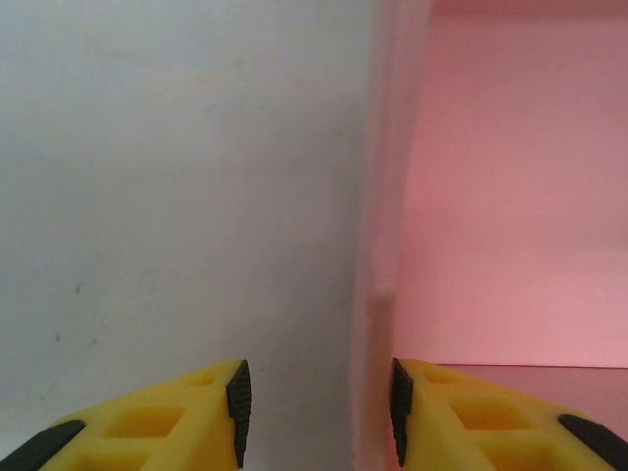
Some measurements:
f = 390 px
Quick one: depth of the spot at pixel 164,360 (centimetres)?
12.3 centimetres
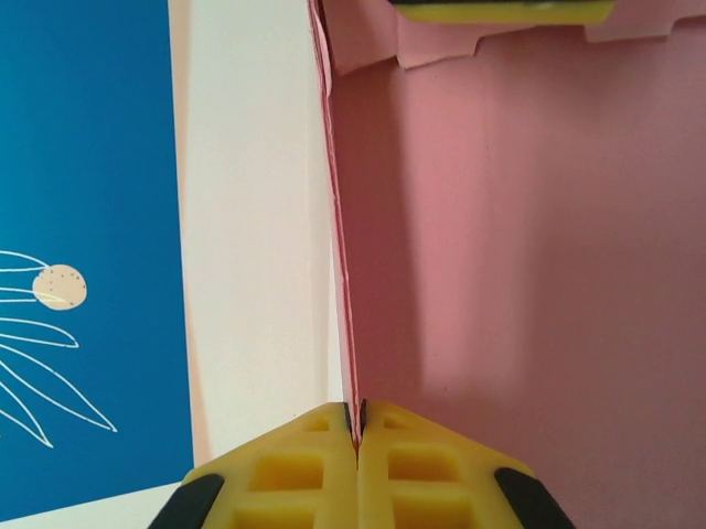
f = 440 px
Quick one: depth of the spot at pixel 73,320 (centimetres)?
34.0 centimetres
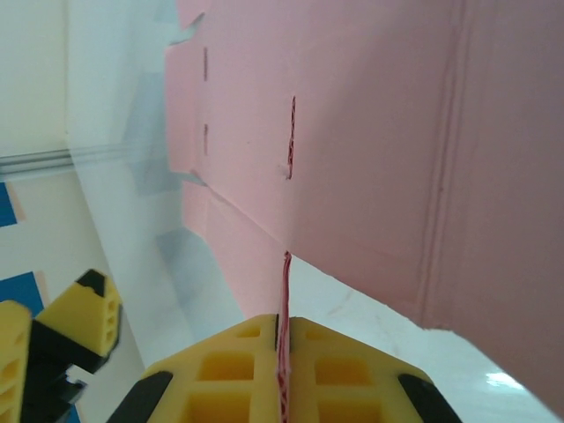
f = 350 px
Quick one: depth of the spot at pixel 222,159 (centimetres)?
23.8 centimetres
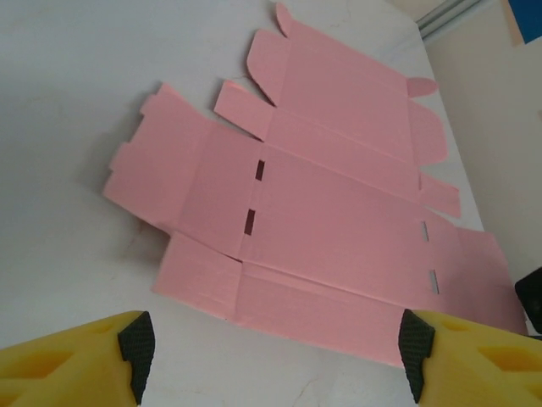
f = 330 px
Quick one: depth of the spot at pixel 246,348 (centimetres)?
21.1 centimetres
